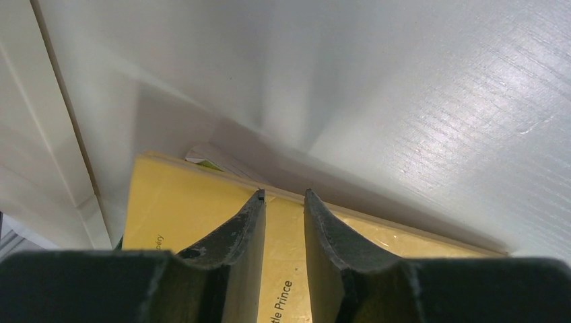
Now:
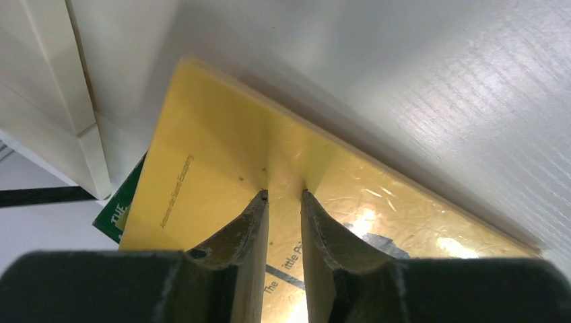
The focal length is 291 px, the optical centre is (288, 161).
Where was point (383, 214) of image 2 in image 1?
hidden
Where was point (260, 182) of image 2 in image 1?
hidden
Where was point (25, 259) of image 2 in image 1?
on the gripper
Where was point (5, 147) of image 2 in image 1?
[16, 236]
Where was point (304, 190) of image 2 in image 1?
moved
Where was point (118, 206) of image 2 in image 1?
hidden
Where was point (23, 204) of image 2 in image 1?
hidden
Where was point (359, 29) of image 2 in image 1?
[299, 70]
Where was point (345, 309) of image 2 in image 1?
on the gripper
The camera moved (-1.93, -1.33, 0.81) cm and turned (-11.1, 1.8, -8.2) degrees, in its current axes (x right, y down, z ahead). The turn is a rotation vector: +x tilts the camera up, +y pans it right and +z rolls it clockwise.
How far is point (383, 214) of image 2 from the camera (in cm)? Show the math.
Same point in image 1: hidden, so can't triangulate
Depth: about 14.9 cm
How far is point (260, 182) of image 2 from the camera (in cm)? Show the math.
Same point in image 1: hidden, so can't triangulate
Depth: about 15.0 cm
